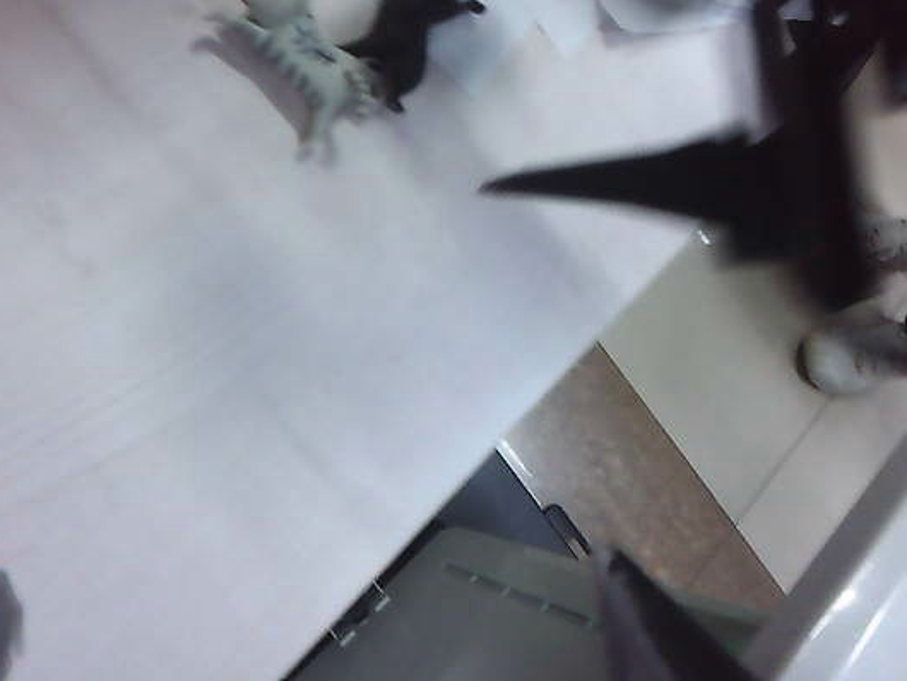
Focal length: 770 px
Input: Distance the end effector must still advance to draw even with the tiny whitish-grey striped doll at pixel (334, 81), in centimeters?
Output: Approx. 19.5 cm
